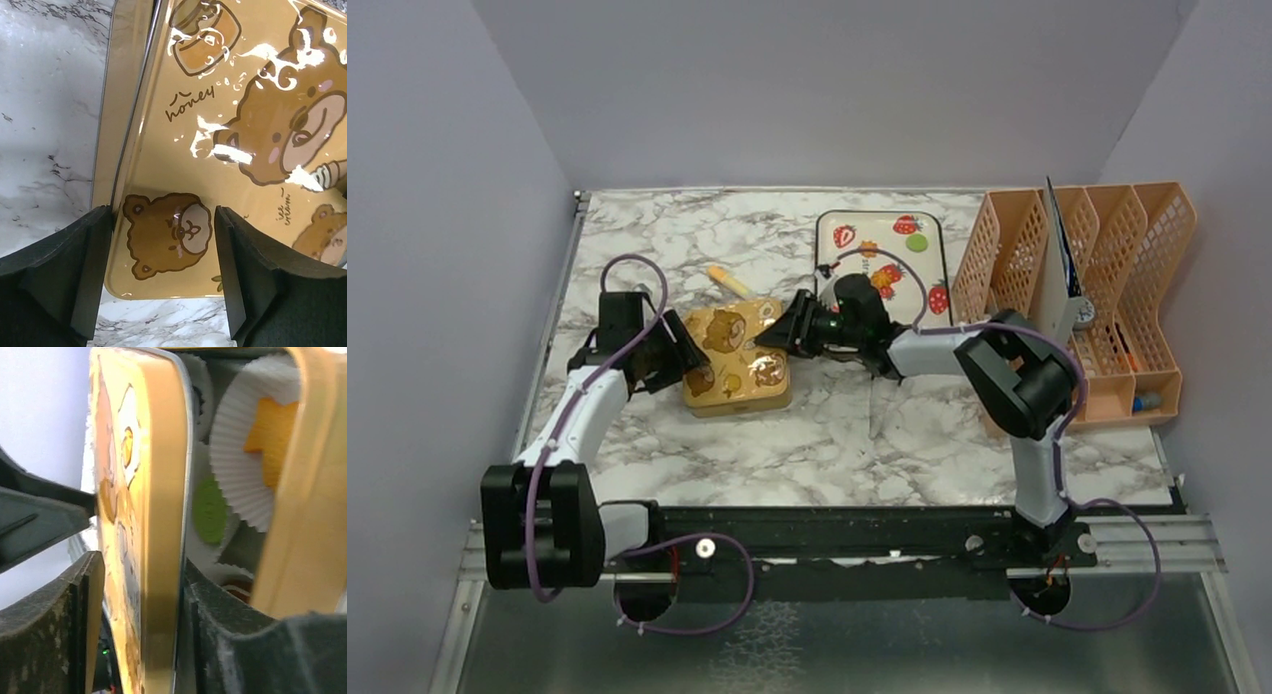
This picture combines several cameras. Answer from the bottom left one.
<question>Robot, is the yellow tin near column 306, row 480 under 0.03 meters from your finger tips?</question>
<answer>nope</answer>
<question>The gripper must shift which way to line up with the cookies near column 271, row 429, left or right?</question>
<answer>right</answer>
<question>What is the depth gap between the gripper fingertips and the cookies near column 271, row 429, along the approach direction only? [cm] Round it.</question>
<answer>5</answer>
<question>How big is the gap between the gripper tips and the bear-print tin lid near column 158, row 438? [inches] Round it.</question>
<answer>3</answer>
